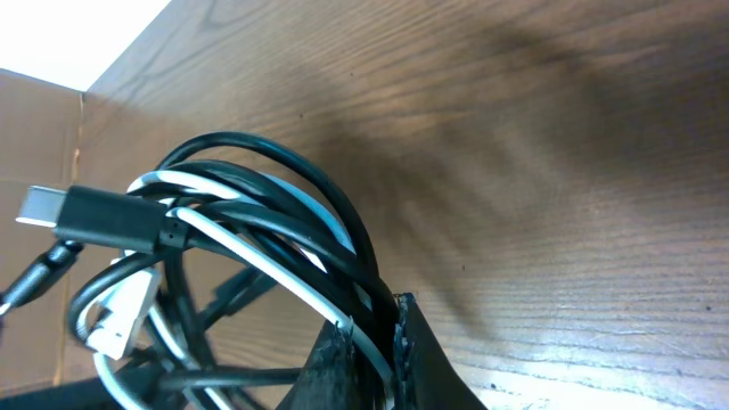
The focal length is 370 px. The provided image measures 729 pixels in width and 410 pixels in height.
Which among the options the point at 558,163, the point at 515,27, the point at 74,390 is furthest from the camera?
the point at 515,27

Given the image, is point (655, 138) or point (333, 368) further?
point (655, 138)

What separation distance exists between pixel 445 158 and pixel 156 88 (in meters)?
0.511

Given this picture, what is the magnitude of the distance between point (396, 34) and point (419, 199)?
0.440 ft

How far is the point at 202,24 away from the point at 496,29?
41.8 cm

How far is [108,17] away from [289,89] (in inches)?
18.96

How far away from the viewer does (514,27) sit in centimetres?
23.4

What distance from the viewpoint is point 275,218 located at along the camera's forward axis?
0.095 m

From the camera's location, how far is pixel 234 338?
38.2cm

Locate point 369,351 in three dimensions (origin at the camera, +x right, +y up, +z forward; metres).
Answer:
(0.002, -0.035, 0.086)

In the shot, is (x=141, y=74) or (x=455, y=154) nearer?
(x=455, y=154)

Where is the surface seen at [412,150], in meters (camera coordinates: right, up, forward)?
(0.038, 0.038, 0.271)

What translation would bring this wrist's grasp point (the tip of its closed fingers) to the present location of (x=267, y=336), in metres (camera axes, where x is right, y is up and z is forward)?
(-0.089, -0.092, 0.256)

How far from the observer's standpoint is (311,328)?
316 mm

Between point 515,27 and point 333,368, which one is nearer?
point 333,368

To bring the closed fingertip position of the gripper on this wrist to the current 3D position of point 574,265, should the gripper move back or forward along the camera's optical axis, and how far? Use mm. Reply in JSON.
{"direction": "forward", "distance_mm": 106}

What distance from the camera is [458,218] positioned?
0.803ft

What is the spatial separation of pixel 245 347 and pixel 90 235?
0.293 m

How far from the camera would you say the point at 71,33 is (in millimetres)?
648

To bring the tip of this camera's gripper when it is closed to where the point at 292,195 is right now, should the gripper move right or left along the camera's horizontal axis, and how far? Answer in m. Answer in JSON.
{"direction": "left", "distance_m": 0.019}

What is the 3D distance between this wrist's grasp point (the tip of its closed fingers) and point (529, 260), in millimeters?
155

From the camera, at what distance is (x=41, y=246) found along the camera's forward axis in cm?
71.9

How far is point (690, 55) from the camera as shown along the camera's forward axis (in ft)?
0.587

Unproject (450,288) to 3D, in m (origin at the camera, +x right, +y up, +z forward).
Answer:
(0.059, -0.056, 0.243)

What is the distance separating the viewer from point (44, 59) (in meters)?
0.708

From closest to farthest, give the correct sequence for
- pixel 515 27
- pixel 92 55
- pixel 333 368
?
pixel 333 368
pixel 515 27
pixel 92 55

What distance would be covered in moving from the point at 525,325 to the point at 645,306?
0.059 meters
